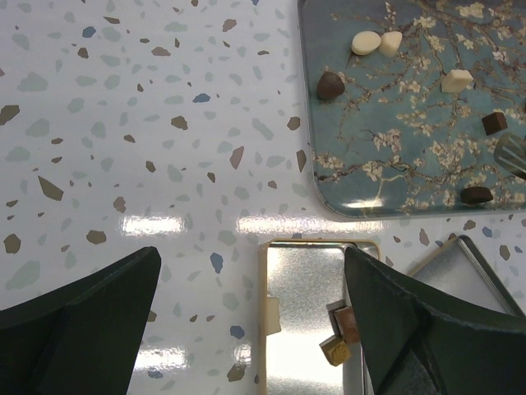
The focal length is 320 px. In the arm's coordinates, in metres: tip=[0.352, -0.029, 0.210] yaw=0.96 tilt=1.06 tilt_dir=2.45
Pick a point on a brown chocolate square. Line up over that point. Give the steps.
Brown chocolate square: pixel (494, 123)
Where the gripper would land: (231, 261)
Error right in the picture ≈ 0.326 m
Error up in the picture ≈ 0.174 m
Picture right, in the arm's axes = (cos(yaw), sin(yaw)) = (cos(0.96), sin(0.96)) = (0.574, 0.819)
Picture up, in the arm's axes = (-sin(yaw), cos(yaw)) = (-0.819, 0.574)
Move = error right × picture right + error up × picture up = 0.326 × (0.574, 0.819) + 0.174 × (-0.819, 0.574) = (0.045, 0.367) m
New position = tip + move = (0.352, -0.029) + (0.045, 0.367) = (0.397, 0.338) m
Distance to move = √(0.045² + 0.367²) = 0.370 m
Lined up to begin with (within 0.02 m)? 0.370 ≥ 0.02, so no
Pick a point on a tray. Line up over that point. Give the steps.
Tray: pixel (399, 144)
Where the gripper would land: (231, 261)
Error right in the picture ≈ 0.198 m
Error up in the picture ≈ 0.141 m
Picture right, in the arm's axes = (cos(yaw), sin(yaw)) = (cos(0.96), sin(0.96)) = (0.574, 0.819)
Picture up, in the arm's axes = (-sin(yaw), cos(yaw)) = (-0.819, 0.574)
Move = error right × picture right + error up × picture up = 0.198 × (0.574, 0.819) + 0.141 × (-0.819, 0.574) = (-0.002, 0.243) m
New position = tip + move = (0.352, -0.029) + (-0.002, 0.243) = (0.350, 0.214) m
Distance to move = √((-0.002)² + 0.243²) = 0.243 m
Lined up to begin with (within 0.02 m)? 0.243 ≥ 0.02, so no
